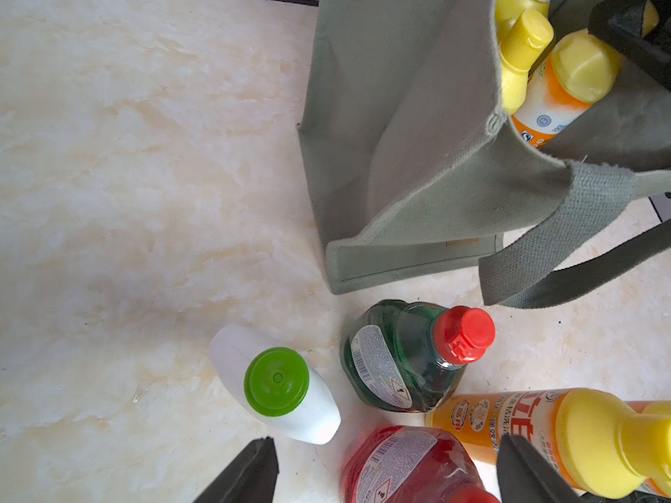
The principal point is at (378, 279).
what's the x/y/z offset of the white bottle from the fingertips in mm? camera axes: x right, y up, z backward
(-51, 8, -48)
